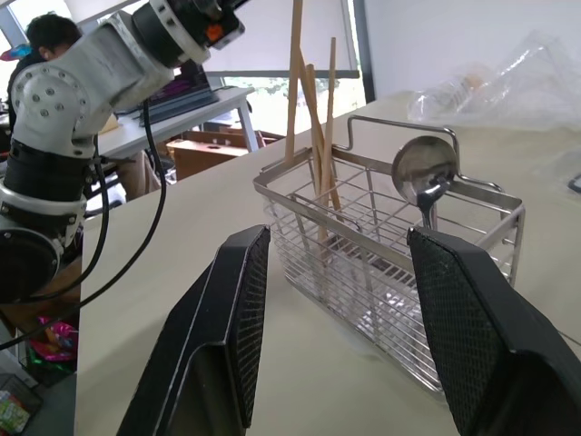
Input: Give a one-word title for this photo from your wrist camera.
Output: Utensils
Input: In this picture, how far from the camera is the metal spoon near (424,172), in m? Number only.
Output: 0.249
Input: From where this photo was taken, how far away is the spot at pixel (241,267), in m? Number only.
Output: 0.072
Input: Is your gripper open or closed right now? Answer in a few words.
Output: It is open.
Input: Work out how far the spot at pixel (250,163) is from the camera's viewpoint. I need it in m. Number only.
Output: 0.729
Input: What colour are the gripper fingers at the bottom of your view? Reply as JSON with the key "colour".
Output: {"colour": "black"}
